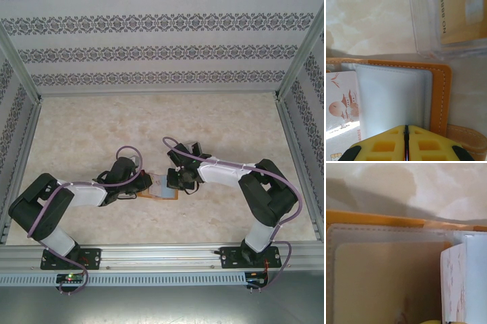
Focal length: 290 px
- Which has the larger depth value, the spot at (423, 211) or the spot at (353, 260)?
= spot at (423, 211)
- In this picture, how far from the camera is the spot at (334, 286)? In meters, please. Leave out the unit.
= 0.090
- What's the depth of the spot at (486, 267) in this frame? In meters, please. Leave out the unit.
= 0.141
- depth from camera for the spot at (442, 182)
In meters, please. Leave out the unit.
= 0.130
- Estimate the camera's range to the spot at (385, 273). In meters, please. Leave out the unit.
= 0.102
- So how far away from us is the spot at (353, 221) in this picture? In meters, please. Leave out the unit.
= 0.095
